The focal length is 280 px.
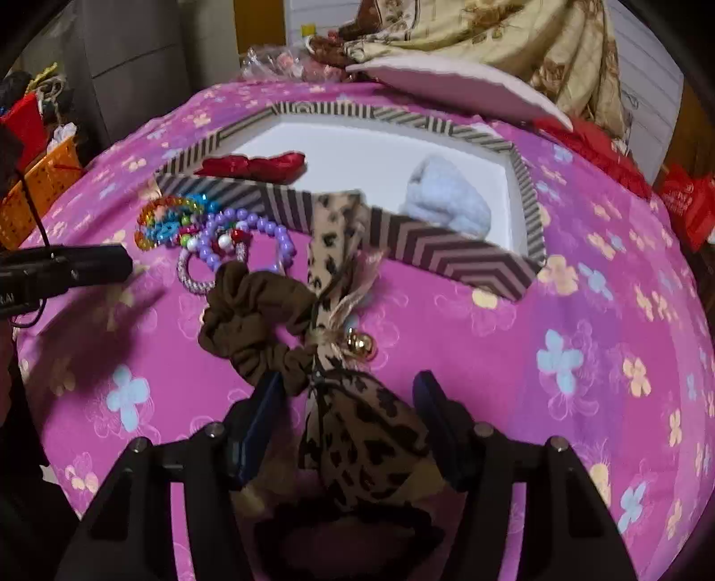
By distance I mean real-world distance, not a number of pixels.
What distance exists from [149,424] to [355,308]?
133mm

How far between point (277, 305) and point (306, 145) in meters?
0.242

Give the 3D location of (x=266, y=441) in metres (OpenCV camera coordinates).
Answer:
(-0.028, 0.048, 0.086)

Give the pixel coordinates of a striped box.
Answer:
(428,250)

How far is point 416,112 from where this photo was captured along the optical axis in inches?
15.27

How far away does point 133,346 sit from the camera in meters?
0.134

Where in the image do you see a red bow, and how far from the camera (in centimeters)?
[254,165], 21.2 centimeters

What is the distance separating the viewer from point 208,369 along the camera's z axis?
0.128 m

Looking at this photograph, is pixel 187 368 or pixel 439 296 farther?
pixel 439 296

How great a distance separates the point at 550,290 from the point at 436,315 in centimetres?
9.8

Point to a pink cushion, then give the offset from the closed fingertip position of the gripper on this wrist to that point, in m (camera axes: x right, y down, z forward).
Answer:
(455, 85), offset (0.197, -0.432, 0.211)

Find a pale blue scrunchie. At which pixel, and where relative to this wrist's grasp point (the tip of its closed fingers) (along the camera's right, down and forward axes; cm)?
[447, 199], offset (5.2, -9.2, 0.0)

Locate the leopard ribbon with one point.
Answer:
[367,429]

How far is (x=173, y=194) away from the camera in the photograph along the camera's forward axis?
0.676ft

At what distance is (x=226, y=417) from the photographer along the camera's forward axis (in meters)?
0.081

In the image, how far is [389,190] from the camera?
21.6cm

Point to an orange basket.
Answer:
(40, 191)

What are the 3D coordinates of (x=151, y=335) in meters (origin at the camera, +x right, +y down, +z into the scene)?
(-0.120, 0.019, 0.139)

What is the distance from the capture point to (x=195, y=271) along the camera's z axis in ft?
0.549

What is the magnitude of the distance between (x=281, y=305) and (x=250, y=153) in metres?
0.245

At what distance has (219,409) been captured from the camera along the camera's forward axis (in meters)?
0.116

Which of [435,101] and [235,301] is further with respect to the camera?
[435,101]

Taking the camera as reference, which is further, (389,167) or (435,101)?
(435,101)
